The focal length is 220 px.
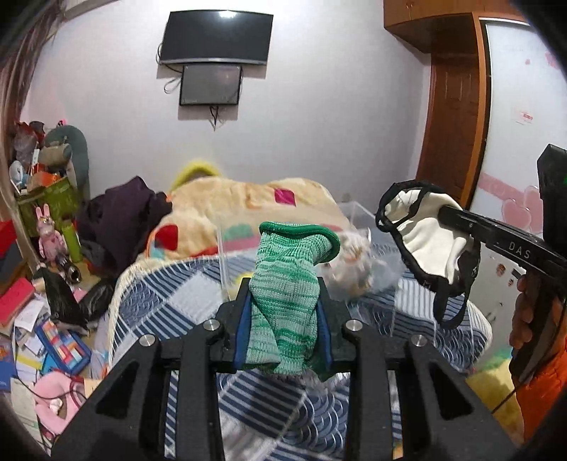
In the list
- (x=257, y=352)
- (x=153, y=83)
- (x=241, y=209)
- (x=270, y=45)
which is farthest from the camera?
(x=270, y=45)

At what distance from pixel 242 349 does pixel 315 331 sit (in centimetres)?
3.5

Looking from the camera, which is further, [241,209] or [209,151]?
[209,151]

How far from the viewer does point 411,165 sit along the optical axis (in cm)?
207.5

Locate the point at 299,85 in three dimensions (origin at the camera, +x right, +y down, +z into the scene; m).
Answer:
(0.114, -1.060, 1.360)

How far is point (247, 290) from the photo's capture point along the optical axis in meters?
0.103

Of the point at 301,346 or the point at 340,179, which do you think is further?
the point at 340,179

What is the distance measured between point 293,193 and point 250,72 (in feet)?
3.405

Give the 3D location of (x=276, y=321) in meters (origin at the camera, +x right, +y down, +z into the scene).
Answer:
(-0.004, 0.042, 0.095)

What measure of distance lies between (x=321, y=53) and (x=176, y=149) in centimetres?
131.9

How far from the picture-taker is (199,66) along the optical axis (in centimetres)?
102.4

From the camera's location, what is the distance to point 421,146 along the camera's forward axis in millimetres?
1911

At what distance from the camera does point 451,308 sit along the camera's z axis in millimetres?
255

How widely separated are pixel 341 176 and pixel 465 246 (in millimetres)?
1812

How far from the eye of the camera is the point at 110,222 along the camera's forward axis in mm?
517

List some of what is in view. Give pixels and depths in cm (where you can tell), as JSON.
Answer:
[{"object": "green knitted sock", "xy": [283, 294], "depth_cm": 10.0}, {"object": "striped quilt", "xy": [177, 294], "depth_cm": 28.2}, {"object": "clear plastic bin", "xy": [354, 212]}]

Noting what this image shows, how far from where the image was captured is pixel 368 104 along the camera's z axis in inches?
62.48

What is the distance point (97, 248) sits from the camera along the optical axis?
0.549 metres
